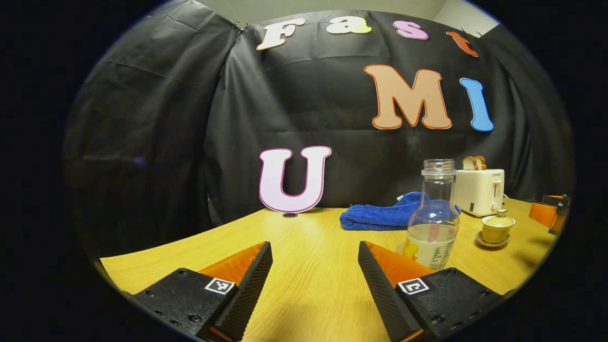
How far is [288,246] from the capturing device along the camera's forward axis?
1.112 feet

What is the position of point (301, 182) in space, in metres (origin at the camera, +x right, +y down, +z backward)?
(-0.009, 0.056, -0.716)

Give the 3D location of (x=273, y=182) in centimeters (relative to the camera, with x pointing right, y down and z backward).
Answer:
(-12.2, 5.4, -68.8)

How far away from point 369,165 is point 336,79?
45.2 centimetres

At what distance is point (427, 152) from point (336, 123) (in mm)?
395

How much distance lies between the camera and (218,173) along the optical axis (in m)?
0.805

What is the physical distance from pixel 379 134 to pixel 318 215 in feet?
1.399

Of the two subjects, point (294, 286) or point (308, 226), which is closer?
point (294, 286)

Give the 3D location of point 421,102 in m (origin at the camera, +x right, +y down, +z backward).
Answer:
(0.480, -0.322, -0.539)

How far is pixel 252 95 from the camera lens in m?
0.777

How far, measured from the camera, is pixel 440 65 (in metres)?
0.499

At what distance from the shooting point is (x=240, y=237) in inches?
15.22

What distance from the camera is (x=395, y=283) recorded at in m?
0.074

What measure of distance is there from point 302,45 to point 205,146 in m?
0.804

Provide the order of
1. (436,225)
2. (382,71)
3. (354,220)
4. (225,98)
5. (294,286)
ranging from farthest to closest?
(225,98)
(382,71)
(354,220)
(294,286)
(436,225)

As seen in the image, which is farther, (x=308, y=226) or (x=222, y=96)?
(x=222, y=96)

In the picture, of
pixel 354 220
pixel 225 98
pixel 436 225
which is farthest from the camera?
pixel 225 98

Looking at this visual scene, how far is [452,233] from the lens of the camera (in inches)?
5.03

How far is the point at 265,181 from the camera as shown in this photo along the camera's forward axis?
699 millimetres

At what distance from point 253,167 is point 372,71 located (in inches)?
28.35

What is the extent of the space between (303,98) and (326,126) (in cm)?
18.4

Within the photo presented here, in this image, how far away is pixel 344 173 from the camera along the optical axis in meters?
0.666
